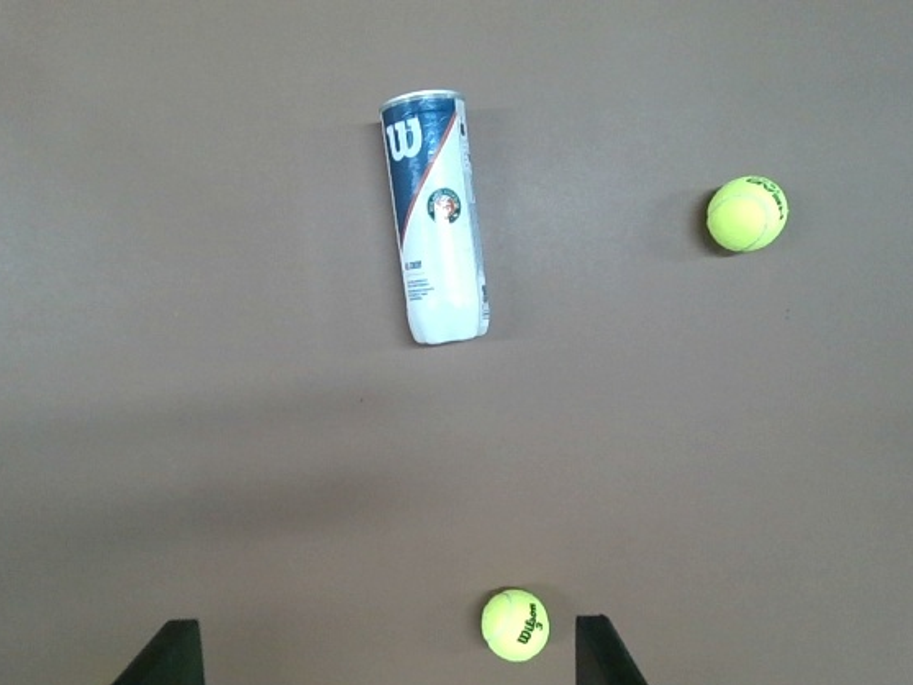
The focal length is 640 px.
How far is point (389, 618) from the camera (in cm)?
67.4
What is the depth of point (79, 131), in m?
0.587
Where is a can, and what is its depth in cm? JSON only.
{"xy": [425, 122], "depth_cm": 52.1}
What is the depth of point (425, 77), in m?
0.584
